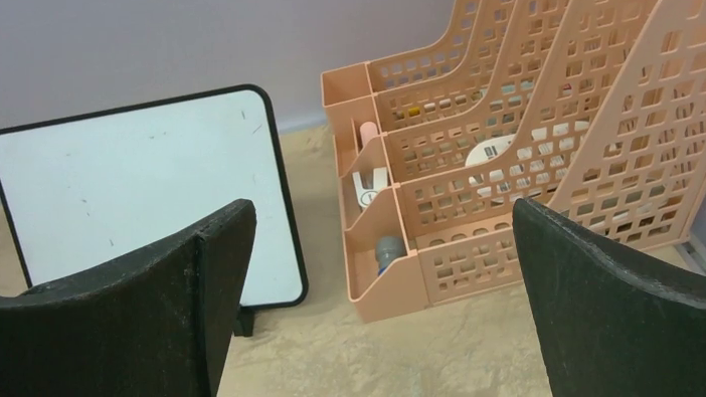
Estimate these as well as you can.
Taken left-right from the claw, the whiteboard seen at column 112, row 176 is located 26 centimetres to the left.
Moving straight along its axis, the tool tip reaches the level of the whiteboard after 16 centimetres.
